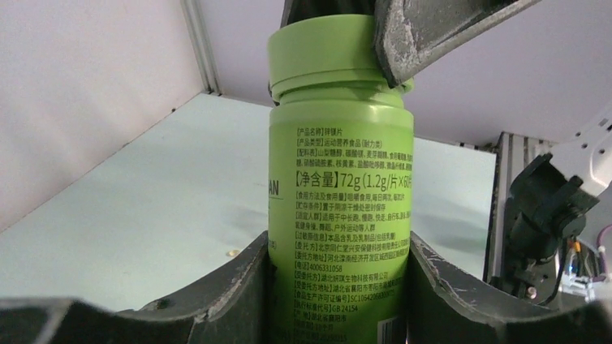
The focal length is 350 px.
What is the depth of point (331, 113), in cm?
9.7
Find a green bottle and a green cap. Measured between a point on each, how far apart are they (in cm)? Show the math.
Green bottle: pixel (340, 119), depth ≈ 9.7 cm
Green cap: pixel (321, 52), depth ≈ 9.7 cm
Gap in the image plane ≈ 1.9 cm
Depth gap = 9.7 − 9.7 = 0.0 cm
Total distance = √(gap in the image plane² + depth gap²) = √(1.9² + 0.0²) = 1.9 cm
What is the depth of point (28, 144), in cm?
55.4
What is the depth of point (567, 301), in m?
0.451
